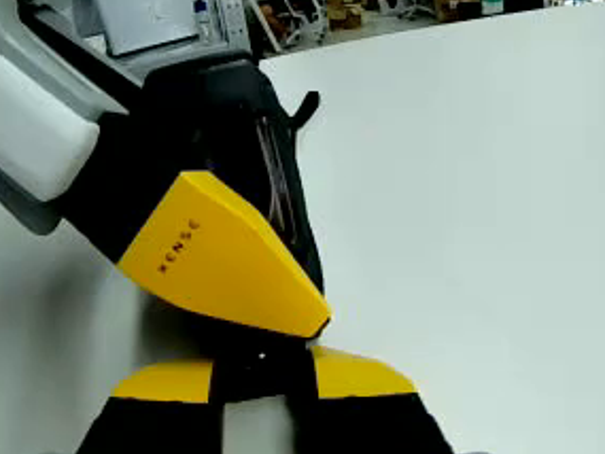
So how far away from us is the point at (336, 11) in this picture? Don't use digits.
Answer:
four hundred seventy centimetres
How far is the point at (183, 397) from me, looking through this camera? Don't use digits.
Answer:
nine centimetres
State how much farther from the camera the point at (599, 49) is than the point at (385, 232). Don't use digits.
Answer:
eighteen centimetres
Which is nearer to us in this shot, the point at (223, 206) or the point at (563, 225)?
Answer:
the point at (223, 206)
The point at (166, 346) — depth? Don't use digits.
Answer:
fifteen centimetres
